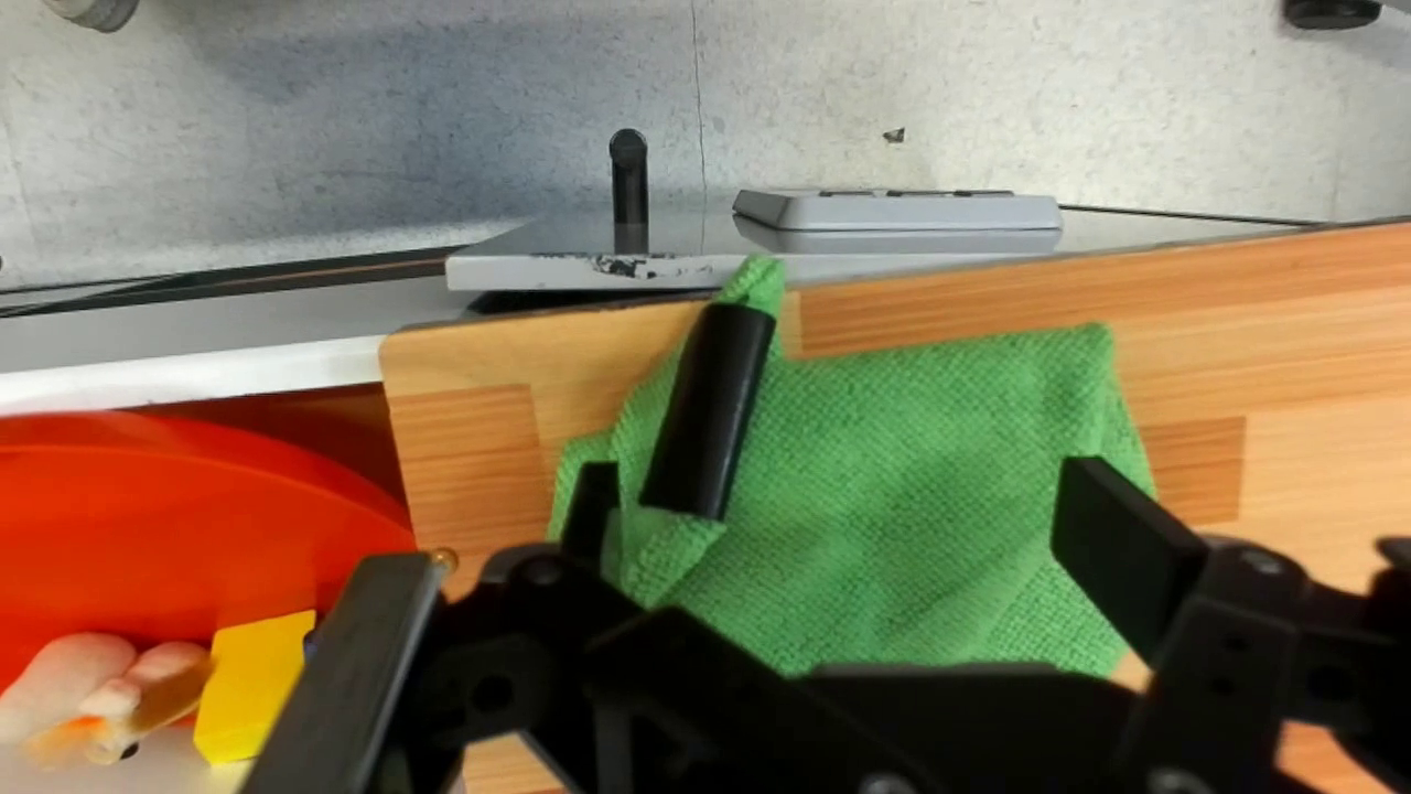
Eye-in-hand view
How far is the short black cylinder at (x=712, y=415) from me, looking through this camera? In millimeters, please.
about 193 mm

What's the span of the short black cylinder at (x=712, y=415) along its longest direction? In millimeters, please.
about 52 mm

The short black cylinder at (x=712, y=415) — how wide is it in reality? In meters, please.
about 0.020 m

